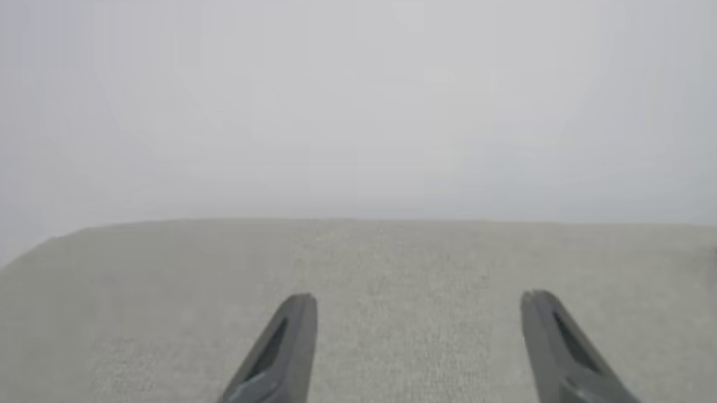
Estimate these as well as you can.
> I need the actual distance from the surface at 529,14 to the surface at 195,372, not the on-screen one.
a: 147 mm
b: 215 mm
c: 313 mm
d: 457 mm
d: 457 mm
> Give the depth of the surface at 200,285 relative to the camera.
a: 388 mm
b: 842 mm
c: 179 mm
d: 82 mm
a: 388 mm
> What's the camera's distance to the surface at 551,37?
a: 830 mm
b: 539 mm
b: 539 mm
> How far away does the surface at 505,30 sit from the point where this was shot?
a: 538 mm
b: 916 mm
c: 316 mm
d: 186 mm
a: 538 mm
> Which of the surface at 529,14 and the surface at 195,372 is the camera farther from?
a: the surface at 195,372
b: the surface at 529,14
b: the surface at 529,14
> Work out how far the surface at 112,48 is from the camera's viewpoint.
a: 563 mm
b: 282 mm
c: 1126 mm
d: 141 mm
a: 563 mm
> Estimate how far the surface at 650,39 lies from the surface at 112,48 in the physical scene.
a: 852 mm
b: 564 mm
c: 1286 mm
b: 564 mm
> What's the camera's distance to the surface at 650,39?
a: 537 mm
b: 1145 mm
a: 537 mm
